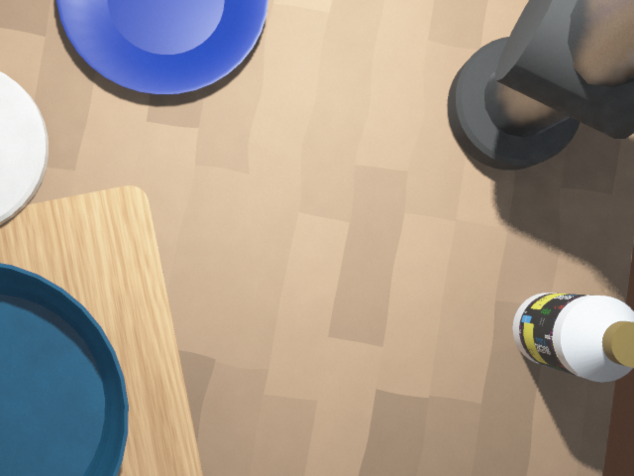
1. Depth estimate for the spot at (81, 374), please. Measure in centimeters. Number only.
56.4
2. Is the bottle seen at (577, 334) more remote from the camera than the spot at (345, 224)?
No.
3. How far does the camera sit from the spot at (474, 432)? Measure in centimeters. Number only.
59.0
4. Checking: how far is the spot at (411, 118) from my camera right now? Measure in centimeters. Number only.
60.1
5. Depth reading at the spot at (89, 320)? Measure in centimeters. Number only.
52.9
6. Which is nearer in depth, the spot at (544, 298) or the spot at (568, 34)?
spot at (568, 34)
